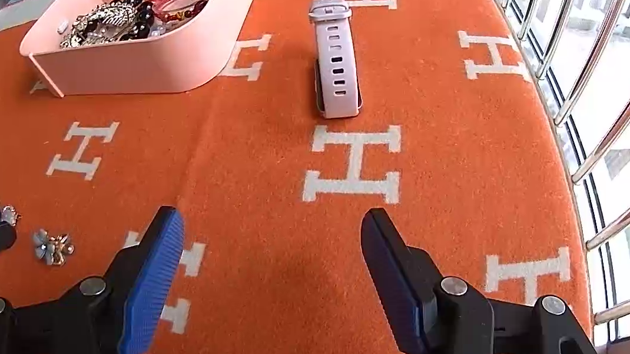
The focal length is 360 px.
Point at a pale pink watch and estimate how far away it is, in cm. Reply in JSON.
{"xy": [336, 72], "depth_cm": 16.1}
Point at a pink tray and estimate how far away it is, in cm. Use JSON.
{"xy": [179, 61], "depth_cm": 21.4}
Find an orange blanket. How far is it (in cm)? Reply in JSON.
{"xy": [274, 348], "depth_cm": 13.0}
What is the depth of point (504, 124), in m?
0.169
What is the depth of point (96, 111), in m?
0.241
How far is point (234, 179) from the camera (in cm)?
18.5
